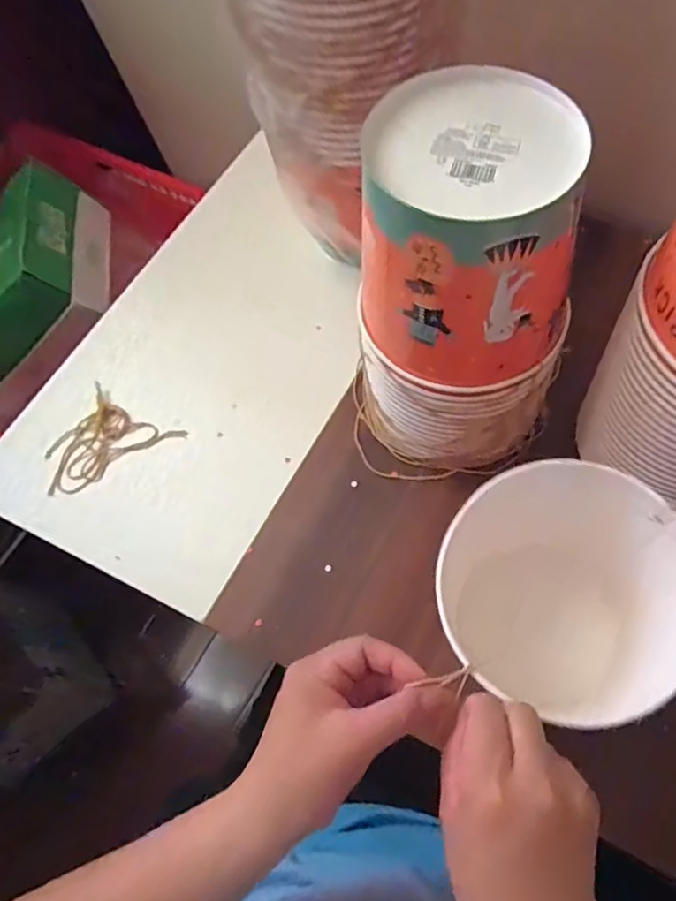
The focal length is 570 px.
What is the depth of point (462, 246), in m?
0.361
